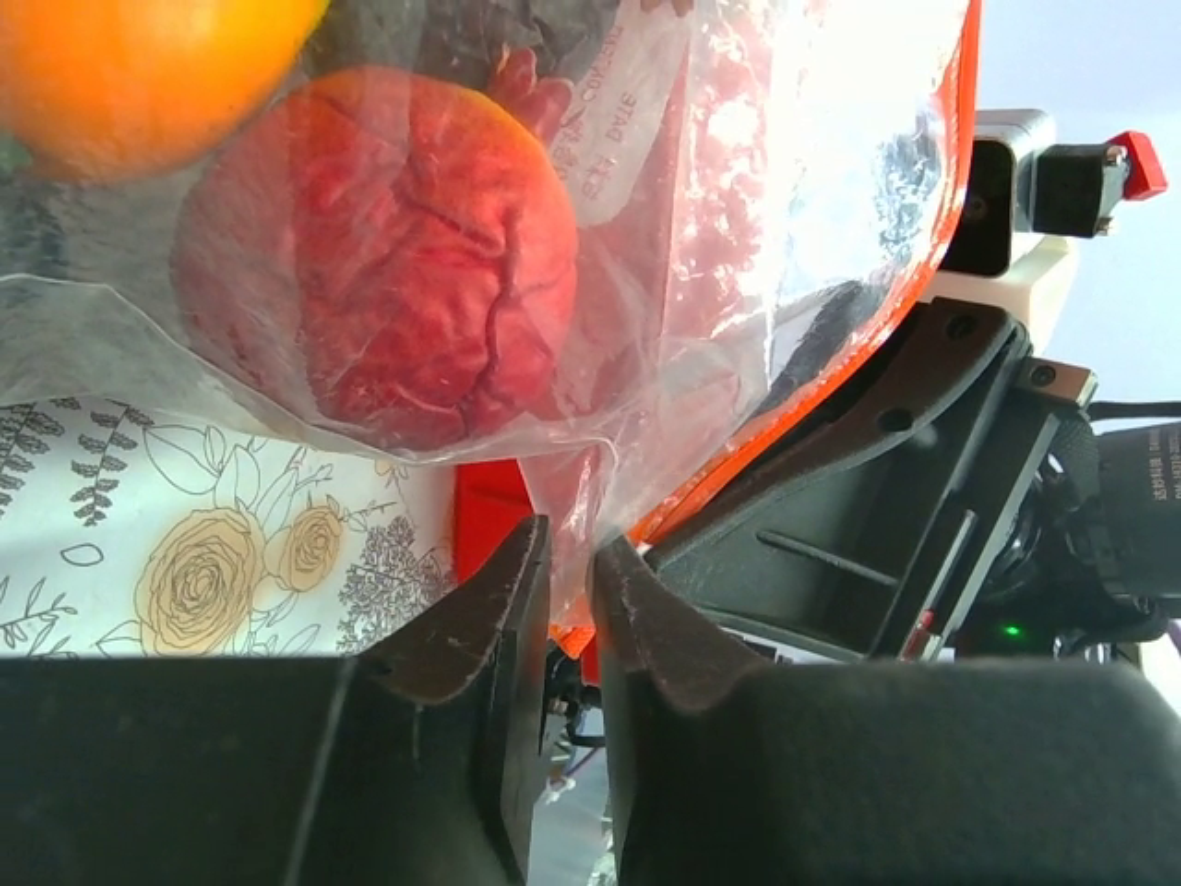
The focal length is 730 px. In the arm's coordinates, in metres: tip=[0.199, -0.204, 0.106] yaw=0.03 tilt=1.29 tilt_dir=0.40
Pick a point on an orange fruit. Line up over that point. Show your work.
Orange fruit: pixel (117, 87)
Spot straight below the gripper: (209, 468)
Gap right in the image ≈ -0.040 m
Gap up in the image ≈ 0.084 m
Image right, in the arm's axes = (cos(yaw), sin(yaw)) = (cos(0.03), sin(0.03)) = (1.000, 0.030)
Image up, in the arm's axes = (-sin(yaw), cos(yaw)) = (-0.030, 1.000)
Move = gap right * image right + gap up * image up = -0.040 * (1.000, 0.030) + 0.084 * (-0.030, 1.000) = (-0.043, 0.083) m
New position = tip + move = (0.199, -0.204) + (-0.043, 0.083) = (0.156, -0.121) m
Distance to move = sqrt((-0.043)^2 + 0.083^2) = 0.093 m
Lined up before moving (within 0.02 m)? 0.093 >= 0.02, so no
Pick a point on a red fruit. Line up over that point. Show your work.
Red fruit: pixel (375, 250)
Spot straight below the gripper: (209, 468)
Gap right in the image ≈ -0.023 m, ignoring height (the point only appears right of the landing spot because of the viewpoint)
Gap up in the image ≈ 0.063 m
Image right, in the arm's axes = (cos(yaw), sin(yaw)) = (cos(0.03), sin(0.03)) = (1.000, 0.030)
Image up, in the arm's axes = (-sin(yaw), cos(yaw)) = (-0.030, 1.000)
Move = gap right * image right + gap up * image up = -0.023 * (1.000, 0.030) + 0.063 * (-0.030, 1.000) = (-0.025, 0.062) m
New position = tip + move = (0.199, -0.204) + (-0.025, 0.062) = (0.174, -0.142) m
Distance to move = sqrt((-0.025)^2 + 0.062^2) = 0.067 m
Lined up before moving (within 0.02 m)? 0.067 >= 0.02, so no
